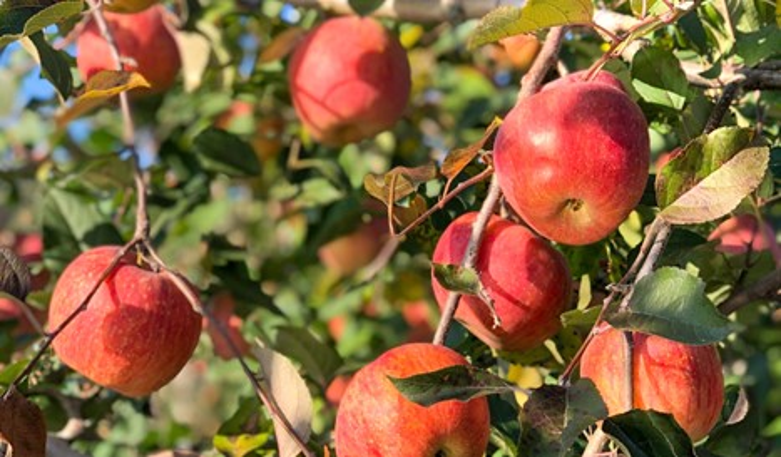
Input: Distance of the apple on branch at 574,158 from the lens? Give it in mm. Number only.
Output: 992
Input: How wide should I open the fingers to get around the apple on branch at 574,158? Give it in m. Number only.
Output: 0.076
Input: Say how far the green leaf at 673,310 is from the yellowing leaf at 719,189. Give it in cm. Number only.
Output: 8.8
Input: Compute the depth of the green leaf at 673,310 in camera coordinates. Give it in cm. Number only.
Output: 94.2
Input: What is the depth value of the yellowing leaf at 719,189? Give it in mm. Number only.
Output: 1000
